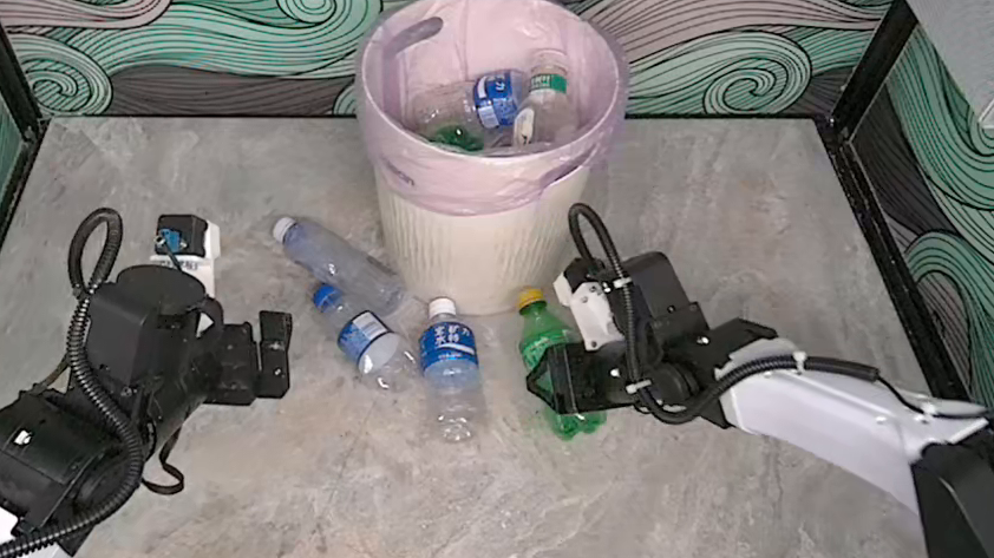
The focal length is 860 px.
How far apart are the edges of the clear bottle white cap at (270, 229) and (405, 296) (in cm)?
19.2
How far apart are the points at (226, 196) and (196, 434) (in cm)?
33.6
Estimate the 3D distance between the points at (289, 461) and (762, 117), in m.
0.826
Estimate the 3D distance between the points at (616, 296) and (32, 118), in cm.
90.1
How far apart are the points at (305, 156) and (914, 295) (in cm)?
82.6
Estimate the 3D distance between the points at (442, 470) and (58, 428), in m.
0.502
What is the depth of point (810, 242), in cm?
109.7
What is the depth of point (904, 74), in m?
1.142
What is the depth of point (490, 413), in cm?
95.0
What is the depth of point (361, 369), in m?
0.941
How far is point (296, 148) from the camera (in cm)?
120.6
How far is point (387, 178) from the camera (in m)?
0.875
